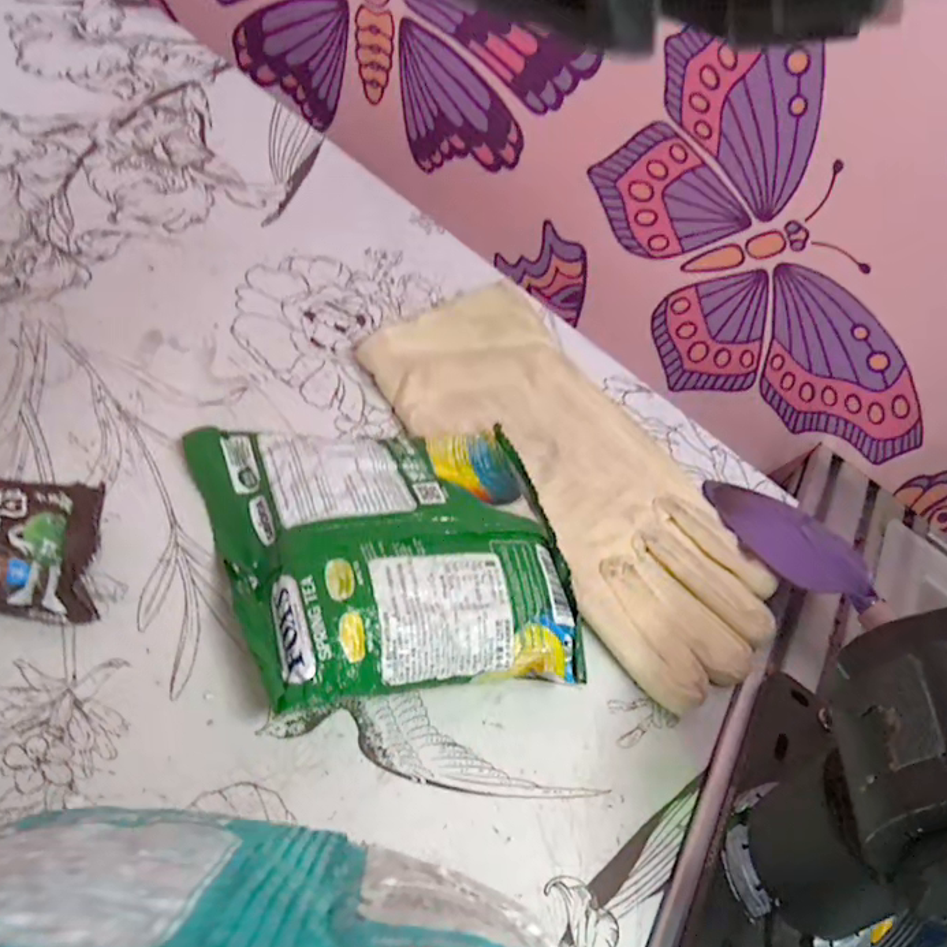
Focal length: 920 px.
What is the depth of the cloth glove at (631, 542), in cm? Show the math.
Real size ≈ 24.5 cm
Opposite edges: (425, 315), (748, 671)
Apparent size = √((748 − 425)² + (671 − 315)²) = 481 px
Distance = focal length × real size ÷ apparent size = 920 × 24.5 ÷ 481 = 46.9 cm
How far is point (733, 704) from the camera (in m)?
0.458
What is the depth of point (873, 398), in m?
0.588
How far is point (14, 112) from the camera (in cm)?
47.9
